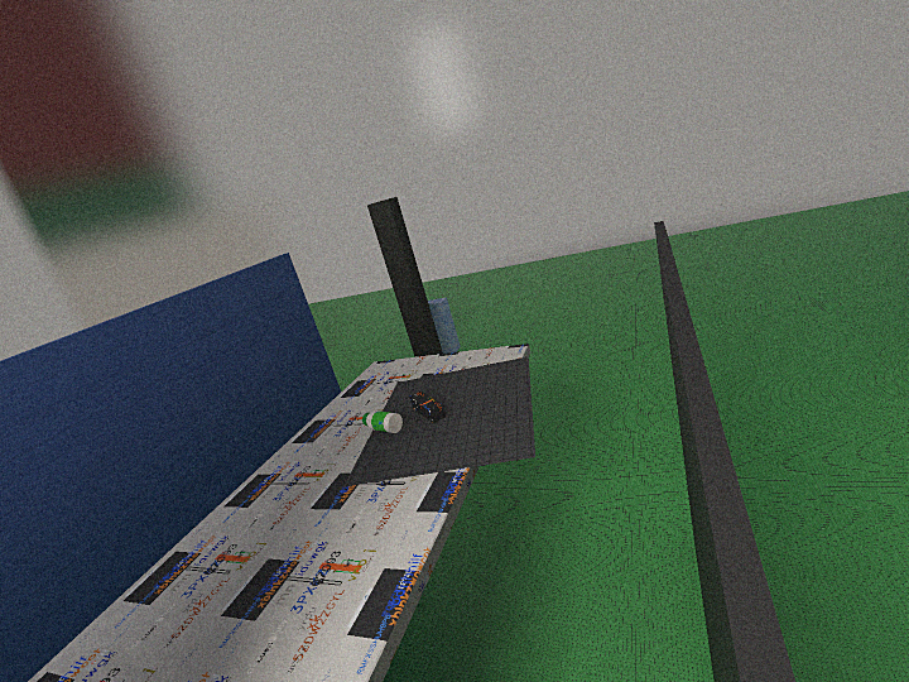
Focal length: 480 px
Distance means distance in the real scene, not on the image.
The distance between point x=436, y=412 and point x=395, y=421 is 89 millimeters.
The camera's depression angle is 19°.
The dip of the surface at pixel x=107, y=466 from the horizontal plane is 90°.
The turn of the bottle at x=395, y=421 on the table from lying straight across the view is 36°.
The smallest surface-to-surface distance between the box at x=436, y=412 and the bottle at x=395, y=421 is 48 millimeters.
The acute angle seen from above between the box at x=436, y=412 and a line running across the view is 61°.
